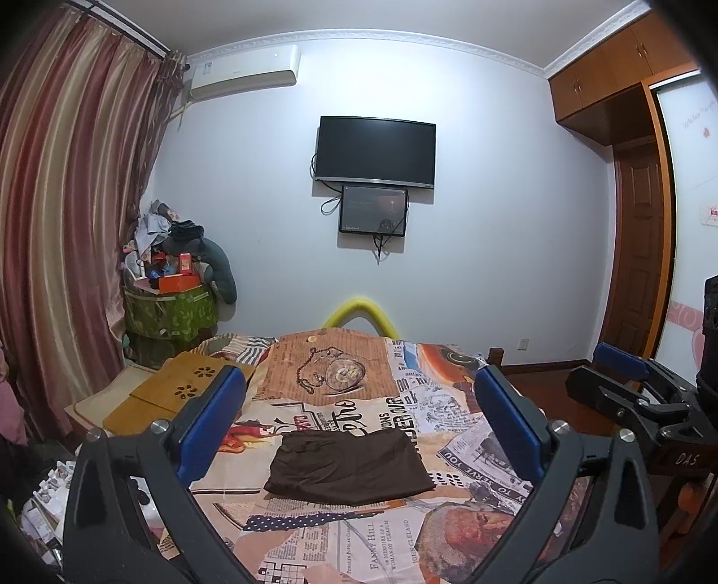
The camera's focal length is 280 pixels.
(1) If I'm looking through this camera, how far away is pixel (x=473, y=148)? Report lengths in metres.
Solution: about 1.57 m
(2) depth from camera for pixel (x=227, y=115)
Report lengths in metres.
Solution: about 1.54 m
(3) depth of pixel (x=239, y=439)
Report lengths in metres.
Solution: about 0.46 m
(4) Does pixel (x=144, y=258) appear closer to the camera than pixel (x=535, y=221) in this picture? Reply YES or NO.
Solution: YES
